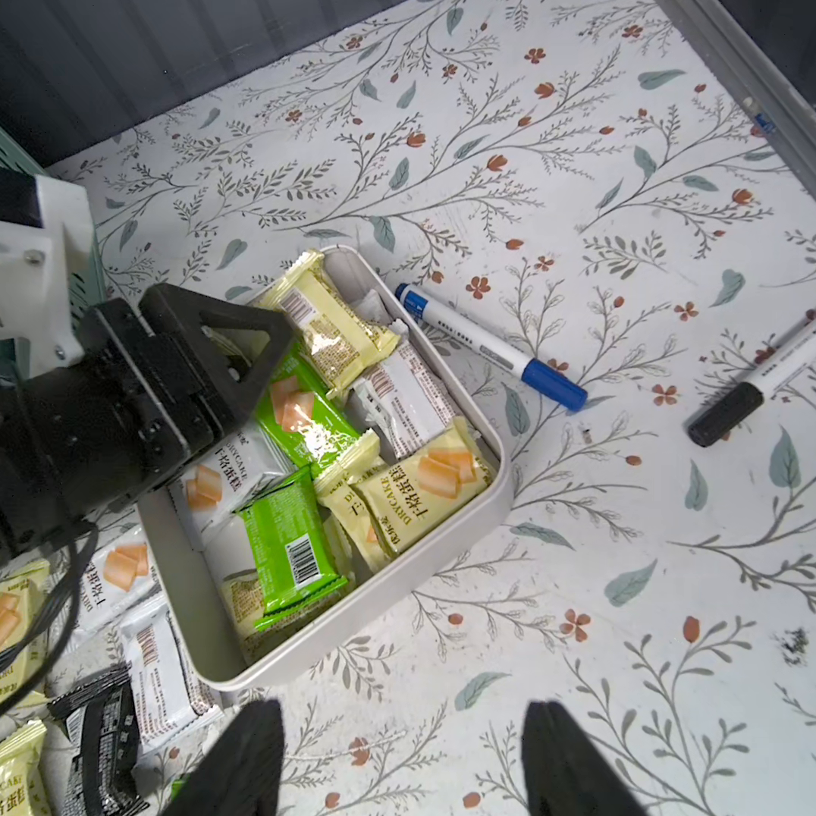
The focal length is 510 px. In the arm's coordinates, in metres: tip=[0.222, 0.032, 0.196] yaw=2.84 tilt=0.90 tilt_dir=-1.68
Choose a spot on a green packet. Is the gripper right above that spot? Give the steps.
Green packet: pixel (295, 564)
Spot straight below the gripper: (495, 698)
Gap right in the image ≈ -0.101 m
Gap up in the image ≈ 0.061 m
Image right, in the arm's axes = (cos(yaw), sin(yaw)) = (cos(2.84), sin(2.84)) = (-0.955, 0.297)
Image up, in the arm's axes = (-sin(yaw), cos(yaw)) = (-0.297, -0.955)
Move = gap right · image right + gap up · image up = -0.101 · (-0.955, 0.297) + 0.061 · (-0.297, -0.955) = (0.078, -0.088) m
Target = tip + move = (0.222, 0.032) + (0.078, -0.088) = (0.300, -0.056) m
Distance to move = √(0.078² + (-0.088)²) = 0.118 m
Lined up (within 0.02 m)? 0.118 ≥ 0.02, so no
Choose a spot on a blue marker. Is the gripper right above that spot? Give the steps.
Blue marker: pixel (532, 371)
Spot straight below the gripper: (495, 698)
Gap right in the image ≈ 0.033 m
Gap up in the image ≈ 0.165 m
Image right, in the arm's axes = (cos(yaw), sin(yaw)) = (cos(2.84), sin(2.84)) = (-0.955, 0.297)
Image up, in the arm's axes = (-sin(yaw), cos(yaw)) = (-0.297, -0.955)
Move = gap right · image right + gap up · image up = 0.033 · (-0.955, 0.297) + 0.165 · (-0.297, -0.955) = (-0.081, -0.148) m
Target = tip + move = (0.222, 0.032) + (-0.081, -0.148) = (0.141, -0.116) m
Distance to move = √((-0.081)² + (-0.148)²) = 0.169 m
Lined up (within 0.02 m)? 0.169 ≥ 0.02, so no
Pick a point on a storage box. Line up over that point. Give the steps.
Storage box: pixel (209, 637)
Spot straight below the gripper: (495, 698)
Gap right in the image ≈ -0.148 m
Gap up in the image ≈ 0.026 m
Image right, in the arm's axes = (cos(yaw), sin(yaw)) = (cos(2.84), sin(2.84)) = (-0.955, 0.297)
Image up, in the arm's axes = (-sin(yaw), cos(yaw)) = (-0.297, -0.955)
Move = gap right · image right + gap up · image up = -0.148 · (-0.955, 0.297) + 0.026 · (-0.297, -0.955) = (0.134, -0.069) m
Target = tip + move = (0.222, 0.032) + (0.134, -0.069) = (0.356, -0.037) m
Distance to move = √(0.134² + (-0.069)²) = 0.151 m
Lined up to begin with (within 0.02 m)? 0.151 ≥ 0.02, so no
